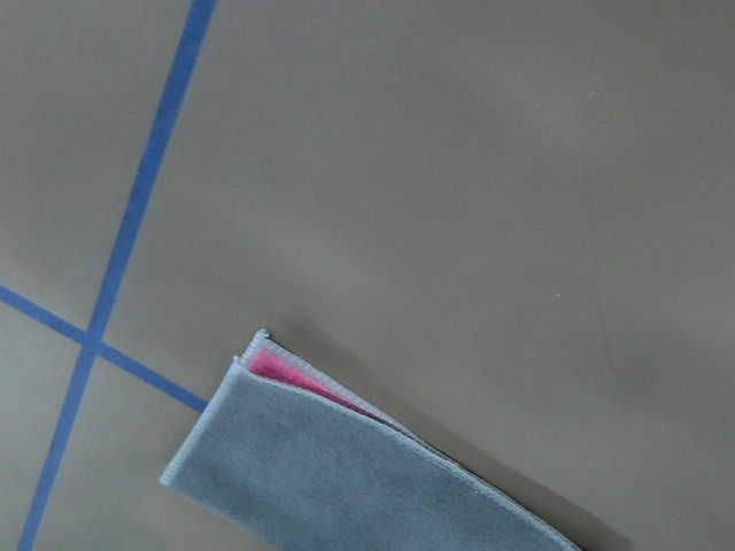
From this vantage point, how far off is the spot at [523, 269]?
Answer: 24.7 cm
Quick one: the spot at [225, 57] nearer the lens than the spot at [60, 406]? (Y/N)
Answer: Y
distance from the spot at [60, 406] to the spot at [225, 57]?
Answer: 24.1 cm
Distance of the spot at [495, 343] from camera < 20 cm? (Y/N)
Answer: N
Give the depth of the spot at [339, 253] relative to the camera.
Answer: 26.1 cm
